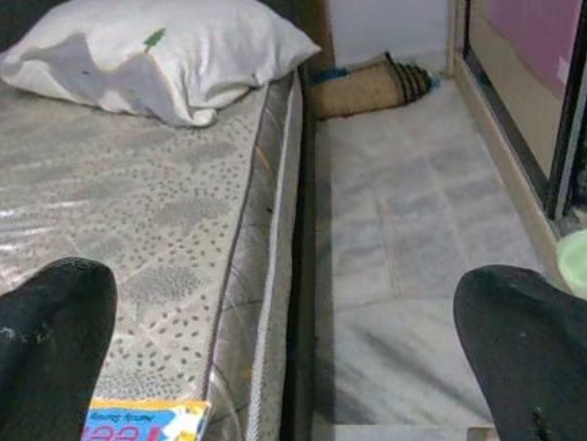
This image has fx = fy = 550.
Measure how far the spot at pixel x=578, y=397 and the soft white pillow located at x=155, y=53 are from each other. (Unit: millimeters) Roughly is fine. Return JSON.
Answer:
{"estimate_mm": 961}
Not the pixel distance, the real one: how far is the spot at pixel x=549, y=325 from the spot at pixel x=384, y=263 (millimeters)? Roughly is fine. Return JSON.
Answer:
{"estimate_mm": 1100}
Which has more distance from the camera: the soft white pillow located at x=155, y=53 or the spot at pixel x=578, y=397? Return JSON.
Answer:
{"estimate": "soft white pillow located at x=155, y=53"}
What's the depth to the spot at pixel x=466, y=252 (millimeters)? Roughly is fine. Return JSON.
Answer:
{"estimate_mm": 1143}
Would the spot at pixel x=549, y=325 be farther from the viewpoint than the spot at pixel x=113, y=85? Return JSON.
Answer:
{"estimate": false}
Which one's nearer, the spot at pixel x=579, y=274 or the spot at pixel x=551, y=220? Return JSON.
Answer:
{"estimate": "spot at pixel x=579, y=274"}
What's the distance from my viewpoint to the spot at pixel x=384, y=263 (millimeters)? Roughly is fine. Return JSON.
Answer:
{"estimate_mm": 1163}
